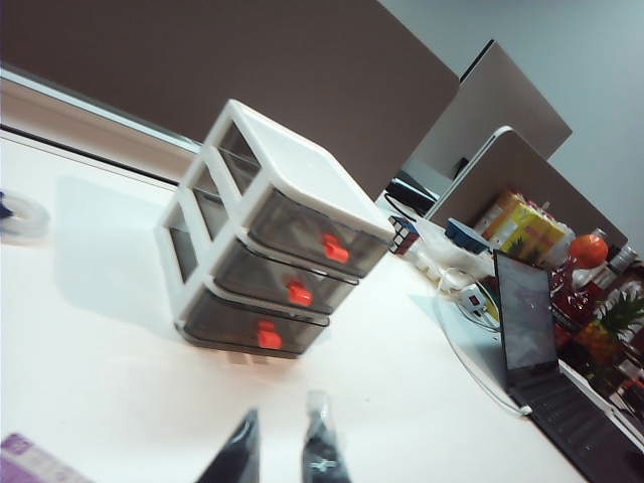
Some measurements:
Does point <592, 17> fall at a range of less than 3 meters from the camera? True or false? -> true
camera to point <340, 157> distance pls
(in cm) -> The camera is 87.1 centimeters from point <340, 157>.
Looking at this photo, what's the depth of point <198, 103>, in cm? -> The camera is 68.8 centimeters from point <198, 103>.
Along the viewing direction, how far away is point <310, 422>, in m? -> Maybe 0.380 meters.
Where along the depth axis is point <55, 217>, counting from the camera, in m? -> 0.399 meters.
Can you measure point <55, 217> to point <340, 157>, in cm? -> My estimate is 55.6 centimeters.
